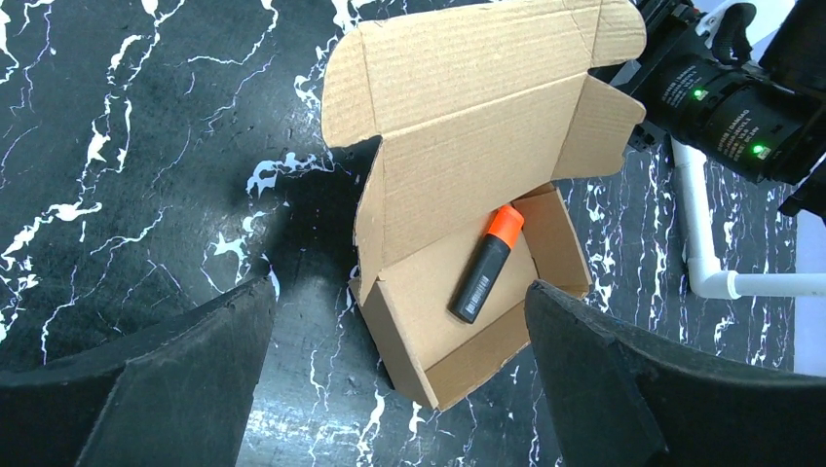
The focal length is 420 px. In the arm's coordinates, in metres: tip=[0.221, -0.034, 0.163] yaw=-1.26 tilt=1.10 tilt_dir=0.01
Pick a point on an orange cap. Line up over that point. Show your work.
Orange cap: at (508, 221)
Where the gripper would land: (284, 291)
Error right in the picture ≈ 0.181 m
Error up in the picture ≈ 0.061 m
Picture right, in the arm's axes = (cos(yaw), sin(yaw)) = (cos(-1.26), sin(-1.26)) = (0.306, -0.952)
Picture up, in the arm's axes = (-sin(yaw), cos(yaw)) = (0.952, 0.306)
Move = error right · picture right + error up · picture up = 0.181 · (0.306, -0.952) + 0.061 · (0.952, 0.306) = (0.113, -0.154) m
New position = tip + move = (0.221, -0.034) + (0.113, -0.154) = (0.334, -0.188) m
Distance to move = √(0.113² + (-0.154)²) = 0.191 m
Lined up before moving (within 0.02 m)? 0.191 ≥ 0.02, so no
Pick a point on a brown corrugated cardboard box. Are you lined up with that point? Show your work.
Brown corrugated cardboard box: at (463, 82)
Where the gripper would land: (284, 291)
Error right in the picture ≈ 0.057 m
Error up in the picture ≈ 0.109 m
Picture right, in the arm's axes = (cos(yaw), sin(yaw)) = (cos(-1.26), sin(-1.26)) = (0.306, -0.952)
Picture up, in the arm's axes = (-sin(yaw), cos(yaw)) = (0.952, 0.306)
Move = error right · picture right + error up · picture up = 0.057 · (0.306, -0.952) + 0.109 · (0.952, 0.306) = (0.121, -0.021) m
New position = tip + move = (0.221, -0.034) + (0.121, -0.021) = (0.342, -0.055) m
Distance to move = √(0.121² + (-0.021)²) = 0.123 m
Lined up (within 0.02 m)? 0.123 ≥ 0.02, so no
